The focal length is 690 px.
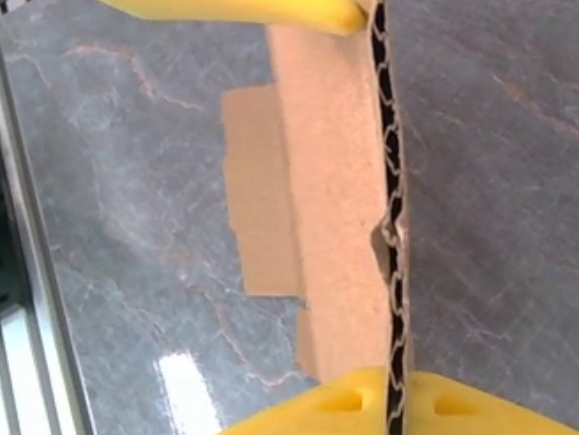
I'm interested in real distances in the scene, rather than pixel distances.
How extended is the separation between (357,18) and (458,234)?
42.3cm

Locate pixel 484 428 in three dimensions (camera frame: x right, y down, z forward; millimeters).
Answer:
(21, 23, 74)

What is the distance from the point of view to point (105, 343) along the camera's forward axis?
55.8 cm

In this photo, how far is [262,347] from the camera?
51.3 cm

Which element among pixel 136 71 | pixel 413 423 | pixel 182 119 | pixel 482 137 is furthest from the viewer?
pixel 136 71

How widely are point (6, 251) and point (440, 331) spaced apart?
1.197 ft

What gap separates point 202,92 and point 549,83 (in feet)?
0.988

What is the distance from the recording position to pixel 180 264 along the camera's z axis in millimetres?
563

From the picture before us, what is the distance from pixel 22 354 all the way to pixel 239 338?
0.586 feet

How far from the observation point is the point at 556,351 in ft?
1.441

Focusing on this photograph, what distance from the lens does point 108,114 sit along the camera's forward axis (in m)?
0.650

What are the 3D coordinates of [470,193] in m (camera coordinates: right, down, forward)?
(0.134, -0.017, 0.501)

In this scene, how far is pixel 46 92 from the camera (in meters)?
0.687

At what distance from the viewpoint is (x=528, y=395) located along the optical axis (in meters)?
0.436

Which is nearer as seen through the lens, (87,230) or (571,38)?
(571,38)

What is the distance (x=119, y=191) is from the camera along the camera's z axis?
2.003 ft

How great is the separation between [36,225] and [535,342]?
1.381 feet

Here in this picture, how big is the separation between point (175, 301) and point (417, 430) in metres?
0.488

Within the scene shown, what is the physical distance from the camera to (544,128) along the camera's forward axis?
1.640ft

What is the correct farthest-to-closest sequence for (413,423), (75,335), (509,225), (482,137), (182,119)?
(182,119) → (75,335) → (482,137) → (509,225) → (413,423)

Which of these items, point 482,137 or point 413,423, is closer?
point 413,423

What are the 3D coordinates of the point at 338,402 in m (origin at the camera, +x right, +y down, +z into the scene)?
(0.006, 0.022, 0.084)

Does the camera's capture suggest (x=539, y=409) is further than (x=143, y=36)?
No
